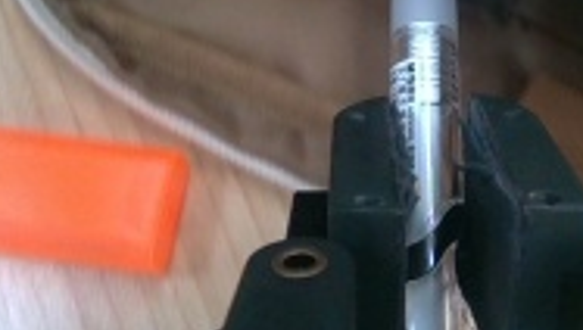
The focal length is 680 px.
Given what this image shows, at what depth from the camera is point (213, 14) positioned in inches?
5.79

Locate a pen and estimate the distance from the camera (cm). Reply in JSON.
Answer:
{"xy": [422, 23], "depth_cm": 10.0}

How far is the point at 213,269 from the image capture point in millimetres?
138

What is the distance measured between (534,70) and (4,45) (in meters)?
0.12

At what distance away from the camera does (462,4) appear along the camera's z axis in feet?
0.46

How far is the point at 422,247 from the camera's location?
0.271 feet

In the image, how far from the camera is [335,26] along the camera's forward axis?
0.14 meters

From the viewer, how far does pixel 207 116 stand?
141 millimetres

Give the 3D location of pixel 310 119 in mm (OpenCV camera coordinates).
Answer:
(4, -9, 138)

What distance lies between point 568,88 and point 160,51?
83mm

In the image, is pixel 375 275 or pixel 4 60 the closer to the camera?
pixel 375 275

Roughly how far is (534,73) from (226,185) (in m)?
0.07

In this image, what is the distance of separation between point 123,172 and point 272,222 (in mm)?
30

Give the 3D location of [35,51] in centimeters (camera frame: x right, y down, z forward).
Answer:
(-5.7, -2.6, 15.8)

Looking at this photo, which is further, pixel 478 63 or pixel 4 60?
pixel 4 60

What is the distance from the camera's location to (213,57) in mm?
144

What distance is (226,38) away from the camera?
0.475 feet
